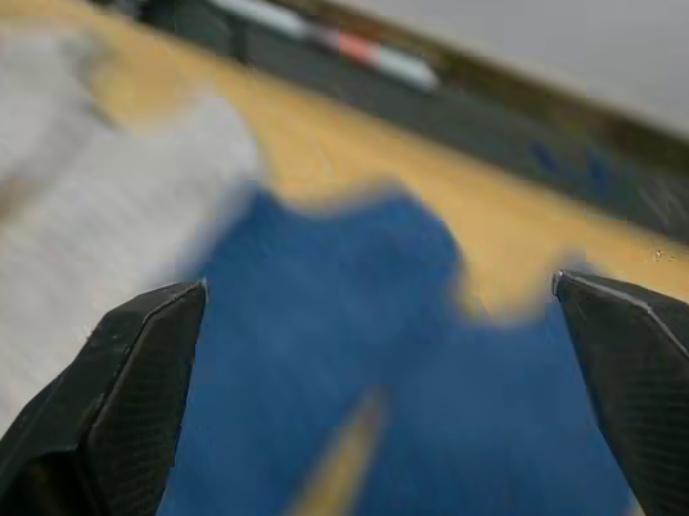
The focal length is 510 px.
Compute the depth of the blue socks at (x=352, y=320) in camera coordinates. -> Approximately 218 mm.
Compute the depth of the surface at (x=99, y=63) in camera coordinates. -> Approximately 293 mm.
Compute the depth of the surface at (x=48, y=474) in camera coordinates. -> Approximately 57 mm.
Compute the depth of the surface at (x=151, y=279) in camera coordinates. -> Approximately 231 mm.
